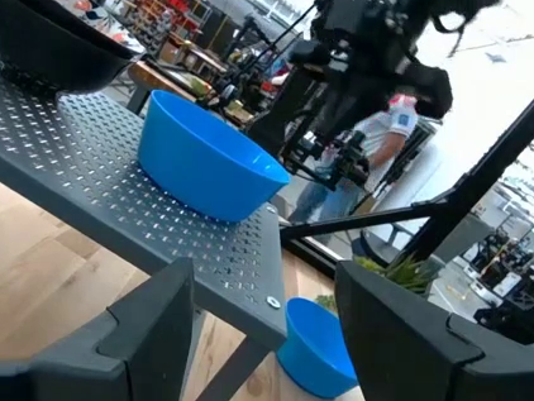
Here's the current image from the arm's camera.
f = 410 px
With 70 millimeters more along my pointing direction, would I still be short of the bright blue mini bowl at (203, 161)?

Yes

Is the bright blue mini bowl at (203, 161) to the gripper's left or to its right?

Left

